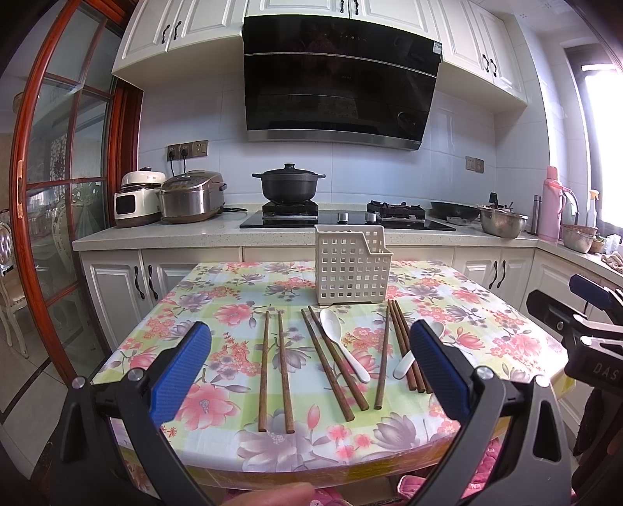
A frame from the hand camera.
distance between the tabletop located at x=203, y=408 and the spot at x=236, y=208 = 105.0 centimetres
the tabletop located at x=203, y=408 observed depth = 21.9 centimetres
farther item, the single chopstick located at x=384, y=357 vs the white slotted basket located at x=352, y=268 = the white slotted basket
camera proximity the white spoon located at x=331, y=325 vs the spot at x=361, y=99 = the white spoon located at x=331, y=325
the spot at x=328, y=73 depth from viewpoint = 83.9 centimetres
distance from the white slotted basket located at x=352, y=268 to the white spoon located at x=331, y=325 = 12.4 centimetres
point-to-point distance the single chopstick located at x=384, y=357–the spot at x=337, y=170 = 109.6 centimetres
